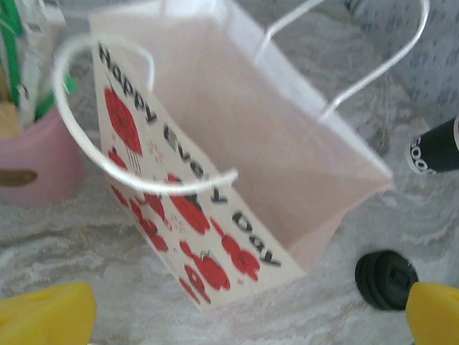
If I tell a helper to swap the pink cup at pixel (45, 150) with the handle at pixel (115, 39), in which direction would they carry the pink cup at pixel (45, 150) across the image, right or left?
right
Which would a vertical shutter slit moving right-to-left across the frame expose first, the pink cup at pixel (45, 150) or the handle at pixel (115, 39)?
the handle
